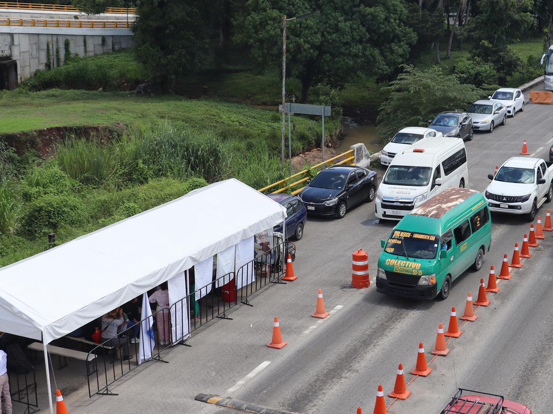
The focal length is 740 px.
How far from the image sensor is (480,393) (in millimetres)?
11667

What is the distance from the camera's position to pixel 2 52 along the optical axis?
195ft

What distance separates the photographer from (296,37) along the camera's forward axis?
50.7 meters

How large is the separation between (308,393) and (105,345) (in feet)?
15.3

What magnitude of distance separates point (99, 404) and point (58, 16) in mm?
59109

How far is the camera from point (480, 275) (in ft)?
66.5

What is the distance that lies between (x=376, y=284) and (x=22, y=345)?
8.55 meters

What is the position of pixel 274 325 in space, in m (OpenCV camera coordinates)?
(-0.04, 2.66, 16.50)

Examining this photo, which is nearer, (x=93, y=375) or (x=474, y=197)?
(x=93, y=375)

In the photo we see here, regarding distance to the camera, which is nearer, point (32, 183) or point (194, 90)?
point (32, 183)

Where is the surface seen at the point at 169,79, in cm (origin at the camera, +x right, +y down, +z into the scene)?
(-822, -984, 5777)

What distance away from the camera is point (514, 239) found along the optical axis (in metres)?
23.1

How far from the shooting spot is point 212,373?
15.3 m

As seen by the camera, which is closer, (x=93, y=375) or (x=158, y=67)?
(x=93, y=375)

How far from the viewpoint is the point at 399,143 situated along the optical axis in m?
32.7

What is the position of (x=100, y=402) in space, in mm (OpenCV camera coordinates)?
(-3418, 3813, 14466)

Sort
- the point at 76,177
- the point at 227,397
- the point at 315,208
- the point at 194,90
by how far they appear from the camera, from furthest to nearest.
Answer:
1. the point at 194,90
2. the point at 76,177
3. the point at 315,208
4. the point at 227,397

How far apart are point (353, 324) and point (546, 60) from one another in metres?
39.4

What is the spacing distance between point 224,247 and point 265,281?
2749mm

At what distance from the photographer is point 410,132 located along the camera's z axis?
109 feet

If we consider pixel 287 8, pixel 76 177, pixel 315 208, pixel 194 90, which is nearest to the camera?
pixel 315 208

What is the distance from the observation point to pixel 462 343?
15.9 metres

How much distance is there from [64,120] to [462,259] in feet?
86.6
